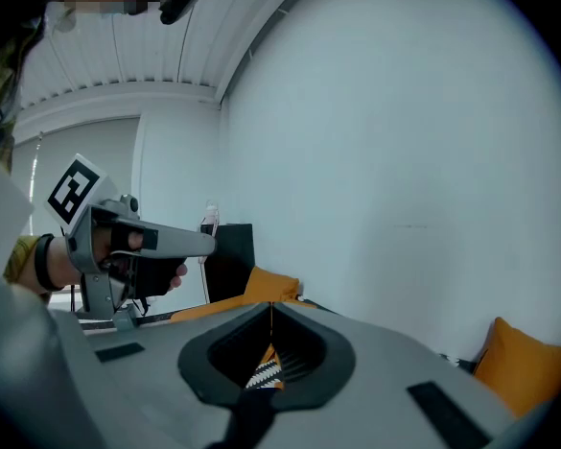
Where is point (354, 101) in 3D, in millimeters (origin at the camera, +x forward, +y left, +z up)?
(399, -269, 444)

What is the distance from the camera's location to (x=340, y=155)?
48.3 centimetres

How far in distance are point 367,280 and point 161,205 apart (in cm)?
176.7

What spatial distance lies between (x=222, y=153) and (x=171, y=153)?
585 millimetres

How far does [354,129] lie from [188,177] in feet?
5.277

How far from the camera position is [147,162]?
1130 millimetres

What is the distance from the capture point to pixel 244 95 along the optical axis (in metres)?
1.127

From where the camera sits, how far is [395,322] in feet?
1.102

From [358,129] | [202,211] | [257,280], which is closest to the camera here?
[358,129]

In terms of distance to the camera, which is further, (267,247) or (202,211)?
(202,211)

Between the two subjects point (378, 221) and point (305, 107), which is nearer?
point (378, 221)

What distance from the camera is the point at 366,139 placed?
39.8 centimetres

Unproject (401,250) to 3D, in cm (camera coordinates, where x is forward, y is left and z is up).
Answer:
(34.4, -34.6, -7.4)

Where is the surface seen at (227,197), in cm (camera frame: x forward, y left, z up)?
(154.6, 59.0, 30.9)

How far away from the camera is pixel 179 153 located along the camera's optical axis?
132.5 centimetres

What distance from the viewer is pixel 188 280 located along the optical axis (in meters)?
1.321

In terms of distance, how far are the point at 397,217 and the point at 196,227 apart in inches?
65.03

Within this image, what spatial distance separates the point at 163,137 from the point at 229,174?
36.03 inches

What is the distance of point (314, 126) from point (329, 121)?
3.22 inches

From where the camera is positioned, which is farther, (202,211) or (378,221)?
(202,211)

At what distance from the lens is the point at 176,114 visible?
1265mm

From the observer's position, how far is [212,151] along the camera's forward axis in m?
1.531

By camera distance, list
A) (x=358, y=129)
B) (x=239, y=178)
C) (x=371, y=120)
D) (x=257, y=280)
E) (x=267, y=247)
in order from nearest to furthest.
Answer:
(x=371, y=120)
(x=358, y=129)
(x=257, y=280)
(x=267, y=247)
(x=239, y=178)
